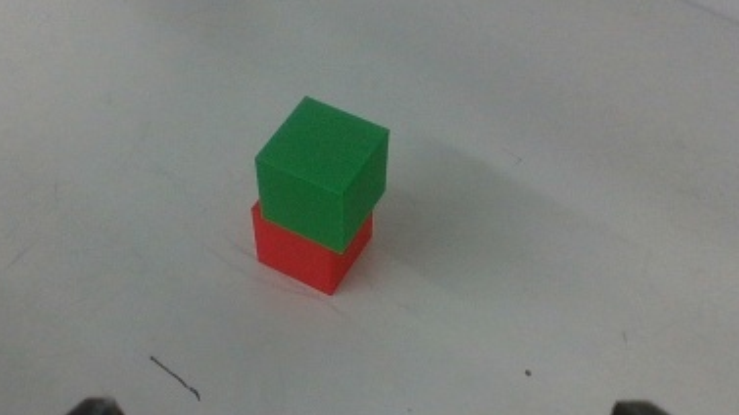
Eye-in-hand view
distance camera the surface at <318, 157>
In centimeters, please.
44.2 centimetres.
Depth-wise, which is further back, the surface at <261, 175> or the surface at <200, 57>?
The surface at <200, 57>.
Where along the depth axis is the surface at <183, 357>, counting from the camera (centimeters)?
47.6 centimetres.
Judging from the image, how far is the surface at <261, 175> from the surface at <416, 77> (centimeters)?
20.8 centimetres.
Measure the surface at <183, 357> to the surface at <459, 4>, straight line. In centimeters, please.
34.8 centimetres.
